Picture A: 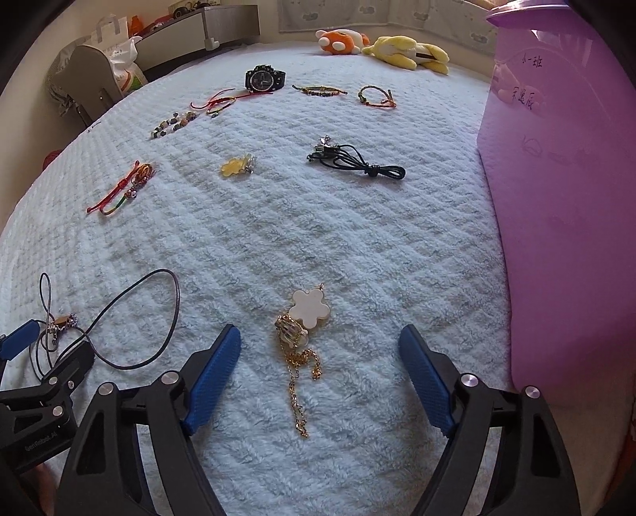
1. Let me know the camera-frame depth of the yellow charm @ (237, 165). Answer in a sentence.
From the viewpoint of this photo, the yellow charm @ (237, 165) is 7.2 in away.
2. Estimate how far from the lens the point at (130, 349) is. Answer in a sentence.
The camera is separated from the point at (130, 349) by 4.1 in.
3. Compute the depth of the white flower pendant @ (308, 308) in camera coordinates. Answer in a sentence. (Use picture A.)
The white flower pendant @ (308, 308) sits 4.7 in from the camera.
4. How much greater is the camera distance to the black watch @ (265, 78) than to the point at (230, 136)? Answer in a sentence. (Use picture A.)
The offset in depth of the black watch @ (265, 78) relative to the point at (230, 136) is 3.3 in.
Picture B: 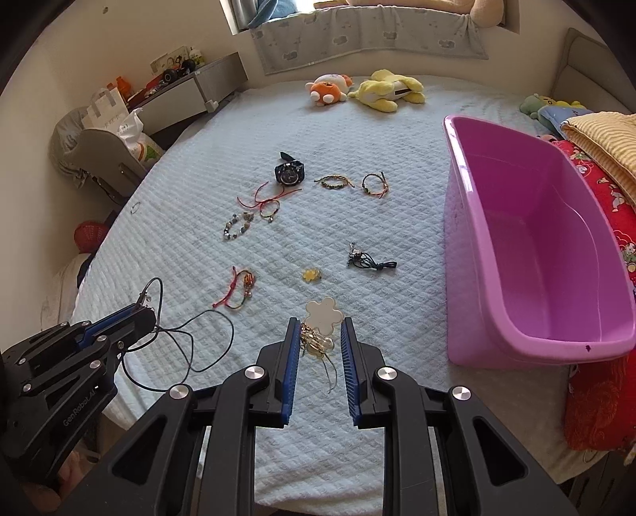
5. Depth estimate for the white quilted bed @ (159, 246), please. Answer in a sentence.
The distance from the camera to the white quilted bed @ (159, 246) comes out to 20.2 in.
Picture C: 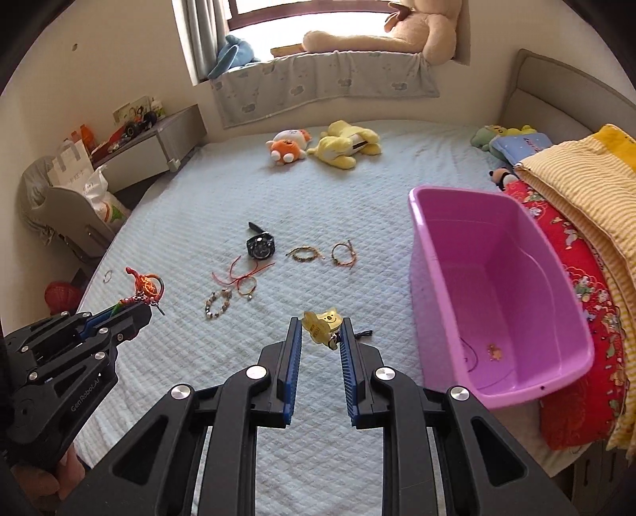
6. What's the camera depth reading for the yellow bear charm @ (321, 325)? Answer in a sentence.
From where the picture was taken, the yellow bear charm @ (321, 325) is about 4.7 in away.
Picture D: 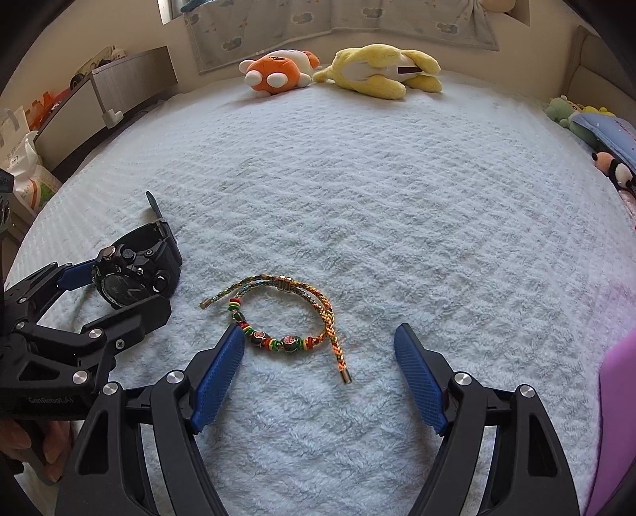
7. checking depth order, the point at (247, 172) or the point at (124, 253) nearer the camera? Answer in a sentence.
In the depth comparison of the point at (247, 172) and the point at (124, 253), the closer one is the point at (124, 253).
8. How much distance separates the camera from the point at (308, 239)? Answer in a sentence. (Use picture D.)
From the lens, the point at (308, 239) is about 6.0 in away.
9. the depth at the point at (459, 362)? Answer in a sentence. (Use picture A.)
The point at (459, 362) sits 4.1 in from the camera.
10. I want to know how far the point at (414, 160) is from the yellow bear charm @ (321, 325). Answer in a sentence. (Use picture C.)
The estimated distance from the yellow bear charm @ (321, 325) to the point at (414, 160) is 34.3 in.
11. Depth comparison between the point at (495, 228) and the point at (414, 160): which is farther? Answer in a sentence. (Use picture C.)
Comparing the point at (414, 160) and the point at (495, 228), the more distant object is the point at (414, 160).
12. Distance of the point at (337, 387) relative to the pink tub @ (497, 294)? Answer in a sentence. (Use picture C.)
From the pink tub @ (497, 294) to the point at (337, 387) it is 15.3 in.
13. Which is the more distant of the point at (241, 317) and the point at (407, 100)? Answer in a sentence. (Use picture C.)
In terms of distance to the camera, between the point at (241, 317) and the point at (407, 100) the larger belongs to the point at (407, 100).
